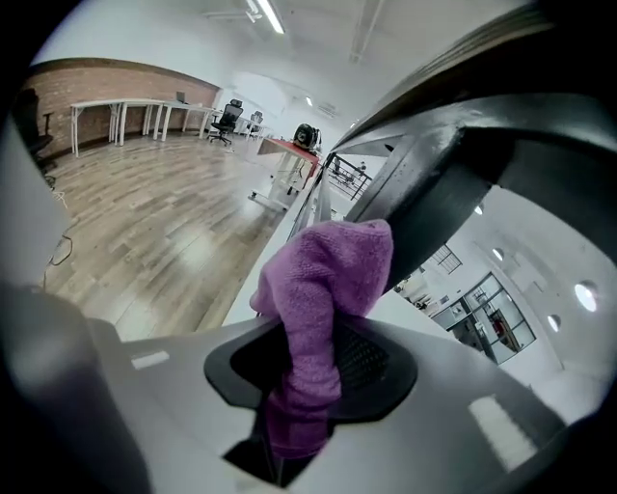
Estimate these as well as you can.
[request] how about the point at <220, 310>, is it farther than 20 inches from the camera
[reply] yes
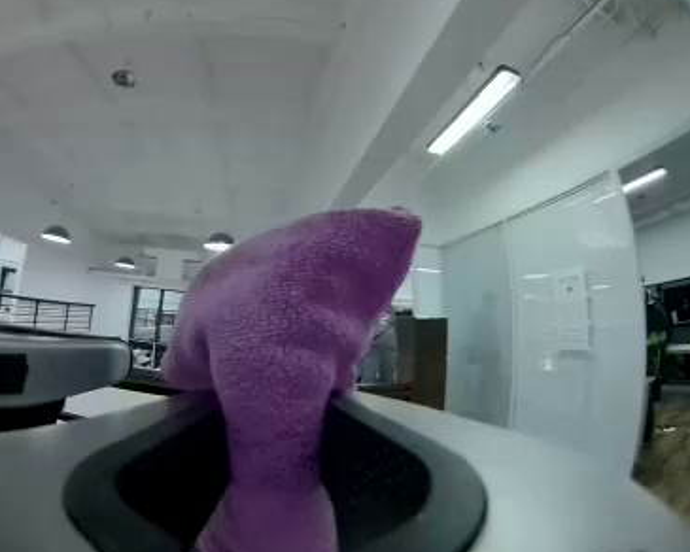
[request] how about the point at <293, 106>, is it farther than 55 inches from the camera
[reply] yes
